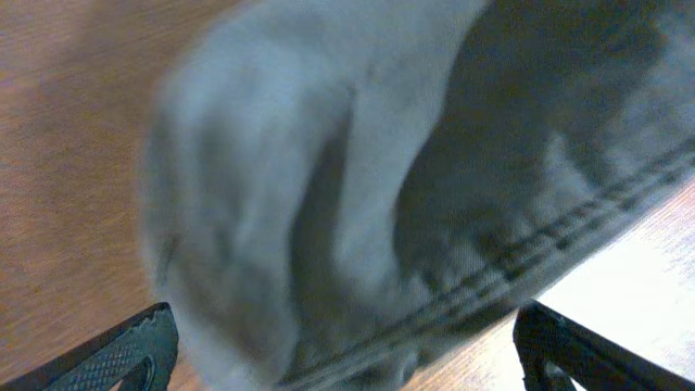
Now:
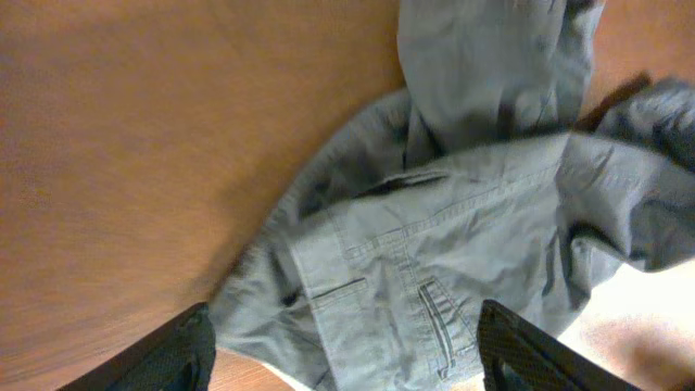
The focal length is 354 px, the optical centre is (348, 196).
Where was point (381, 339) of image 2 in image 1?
out of view
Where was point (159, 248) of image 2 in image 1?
out of view
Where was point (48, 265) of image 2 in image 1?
out of view
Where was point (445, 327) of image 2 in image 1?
out of view
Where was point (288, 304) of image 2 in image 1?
out of view
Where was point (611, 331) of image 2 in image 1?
out of view
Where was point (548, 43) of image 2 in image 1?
out of view
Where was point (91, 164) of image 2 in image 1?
out of view
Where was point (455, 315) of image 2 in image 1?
out of view
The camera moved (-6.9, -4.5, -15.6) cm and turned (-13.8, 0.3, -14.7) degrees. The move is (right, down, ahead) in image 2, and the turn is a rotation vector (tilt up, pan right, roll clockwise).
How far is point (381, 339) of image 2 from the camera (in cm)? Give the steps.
In image 1: out of view, so can't triangulate
Estimated depth: about 29.6 cm
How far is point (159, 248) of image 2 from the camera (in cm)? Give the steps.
In image 1: out of view, so can't triangulate
Estimated depth: about 30.8 cm
